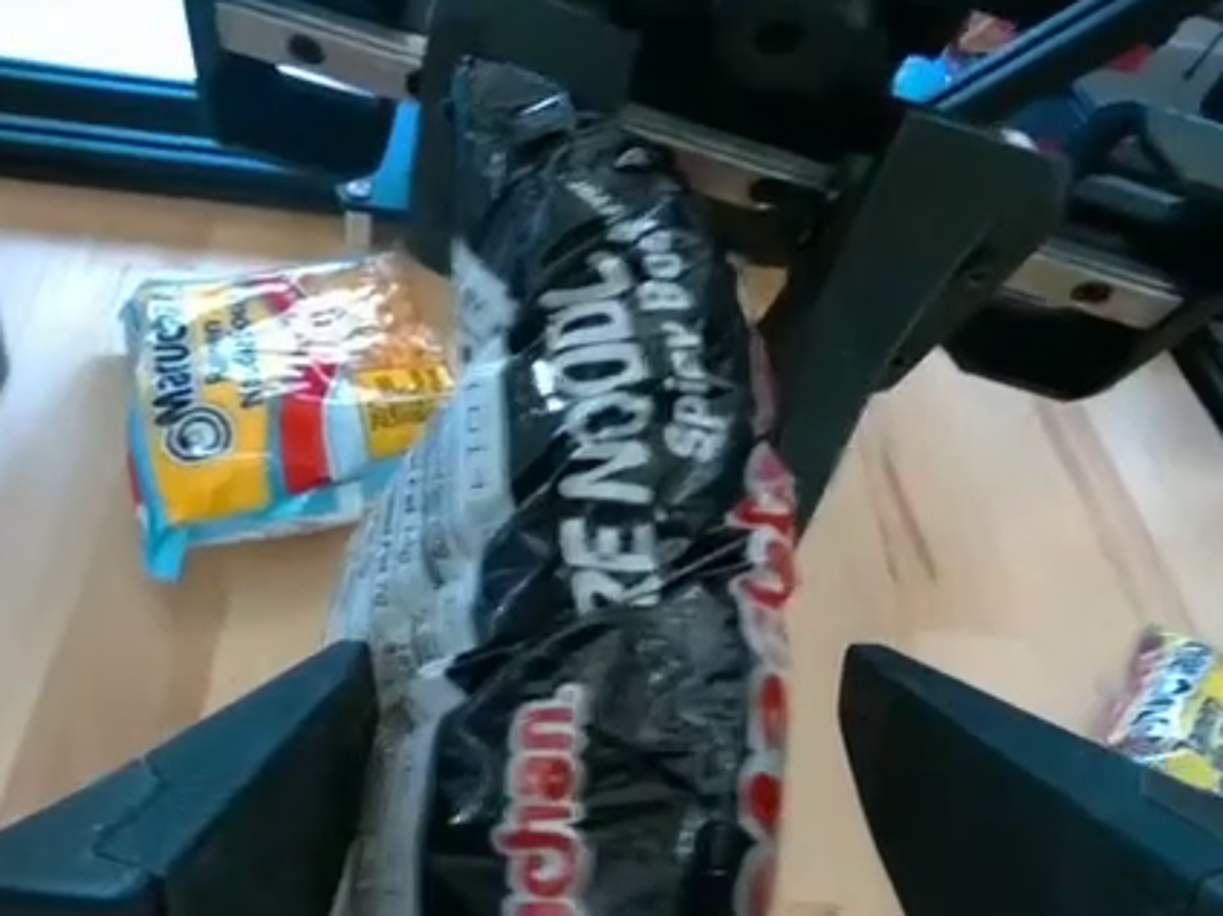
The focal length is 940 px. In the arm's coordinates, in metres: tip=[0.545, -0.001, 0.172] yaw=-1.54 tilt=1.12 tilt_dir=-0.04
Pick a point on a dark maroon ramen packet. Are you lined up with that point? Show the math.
Dark maroon ramen packet: pixel (568, 588)
Going straight down, the gripper lands at: (601, 679)
Gap right in the picture ≈ -0.008 m
Gap up in the picture ≈ -0.007 m, ignoring height (the point only appears above the landing spot because of the viewpoint)
Picture right, in the arm's axes = (cos(yaw), sin(yaw)) = (cos(-1.54), sin(-1.54)) = (0.031, -1.000)
Picture up, in the arm's axes = (-sin(yaw), cos(yaw)) = (1.000, 0.031)
Move = gap right × picture right + gap up × picture up = -0.008 × (0.031, -1.000) + (-0.007) × (1.000, 0.031) = (-0.007, 0.008) m
Goal = tip + move = (0.545, -0.001) + (-0.007, 0.008) = (0.538, 0.007) m
Distance to move = √((-0.007)² + 0.008²) = 0.011 m
Lined up (within 0.02 m)? 0.011 < 0.02, so yes
